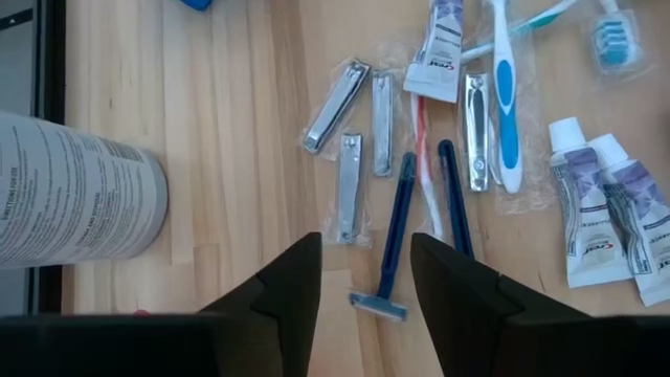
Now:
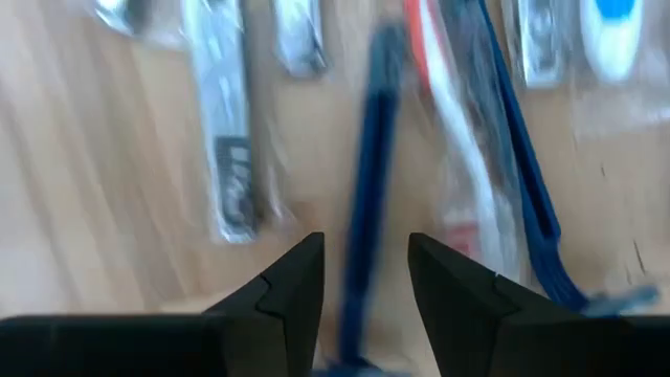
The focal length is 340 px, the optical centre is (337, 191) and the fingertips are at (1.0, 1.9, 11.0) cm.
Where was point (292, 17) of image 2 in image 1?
[380, 153]
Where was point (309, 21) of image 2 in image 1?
[387, 155]
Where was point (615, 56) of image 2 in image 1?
[509, 181]
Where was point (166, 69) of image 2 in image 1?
[326, 168]
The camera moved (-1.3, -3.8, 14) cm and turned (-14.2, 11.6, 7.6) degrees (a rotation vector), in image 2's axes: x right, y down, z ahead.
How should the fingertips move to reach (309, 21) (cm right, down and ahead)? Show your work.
In image 1: (387, 155)
Lens distortion: too large to triangulate
Estimated depth ≈ 9.8 cm
Right of the camera = (x - centre x) × depth / focal length = (309 - 337) × 9.8 / 340 = -0.8 cm
Down from the camera = (y - centre y) × depth / focal length = (21 - 191) × 9.8 / 340 = -4.9 cm
From the fingertips = (right, down, depth) - fingertips = (-0.8, -4.9, 9.8) - (1.0, 1.9, 11.0) = (-1.8, -6.8, -1.2) cm
Between the fingers? no
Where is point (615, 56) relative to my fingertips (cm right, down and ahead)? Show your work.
In image 1: (509, 181)
Lens distortion: small
With the camera's turn undone = (509, 181) rotated by (14.2, -11.6, -7.6) degrees = (427, 80)
Disparity in x = 427 - 615 = -188 px
Pixels from centre = 427 - 337 = 90 px
Depth = (focal length × move right - pixels from centre × move ahead) / disparity = (340 × (-1.3) - 90 × 14) / (-188) = (-442 - 1260) / (-188) = -1702 / (-188) = 9.1 cm
Right of the camera ≈ 7.5 cm
Down from the camera ≈ -3.7 cm
From the fingertips = (right, down, depth) - fingertips = (7.5, -3.7, 9.1) - (1.0, 1.9, 11.0) = (6.5, -5.6, -1.9) cm
Between the fingers? no
